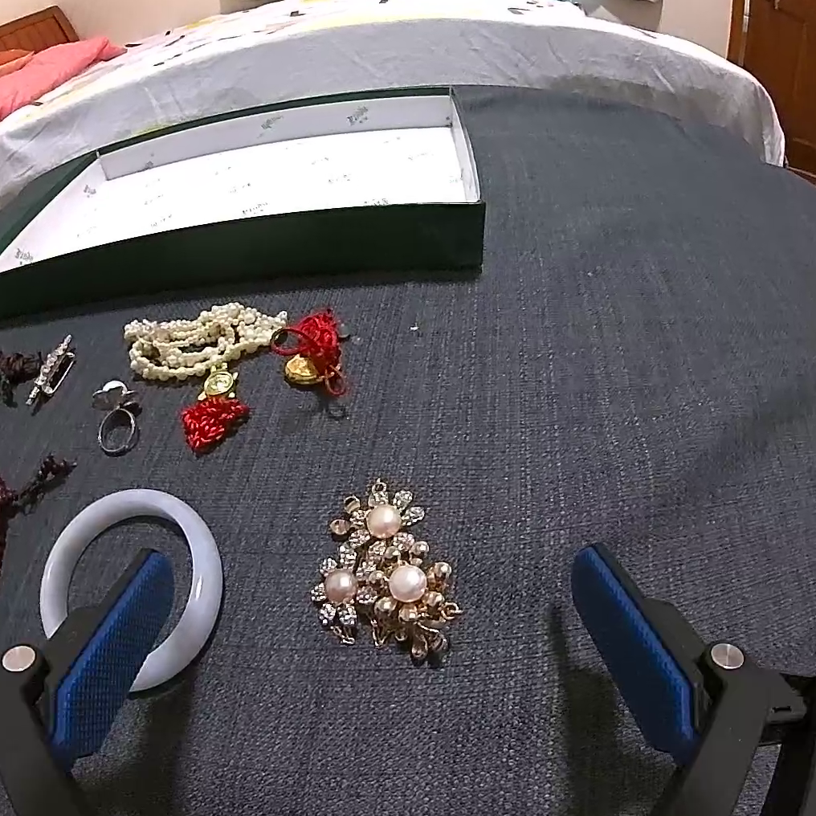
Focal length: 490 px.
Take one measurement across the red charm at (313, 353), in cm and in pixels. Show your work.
Real span: about 3.2 cm
Edge pixels: (298, 323), (334, 396)
Span in pixels = sqrt((334 - 298)^2 + (396 - 323)^2) = 81 px
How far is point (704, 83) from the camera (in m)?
0.391
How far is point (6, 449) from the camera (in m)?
0.185
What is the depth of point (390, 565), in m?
0.123
